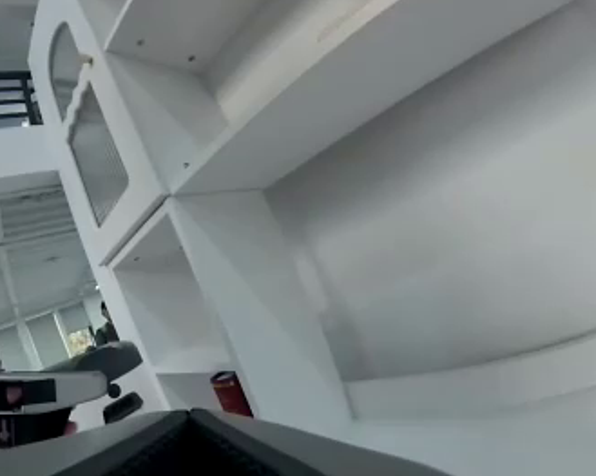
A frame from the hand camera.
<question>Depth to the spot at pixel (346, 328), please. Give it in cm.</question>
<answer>58.0 cm</answer>
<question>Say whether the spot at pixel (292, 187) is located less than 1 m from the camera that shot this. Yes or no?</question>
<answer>yes</answer>
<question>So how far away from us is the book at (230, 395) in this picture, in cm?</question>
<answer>33.9 cm</answer>
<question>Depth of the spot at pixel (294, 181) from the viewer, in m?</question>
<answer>0.588 m</answer>
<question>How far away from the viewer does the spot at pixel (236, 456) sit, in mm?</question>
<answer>68 mm</answer>
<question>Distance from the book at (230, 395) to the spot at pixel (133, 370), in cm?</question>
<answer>72.9 cm</answer>
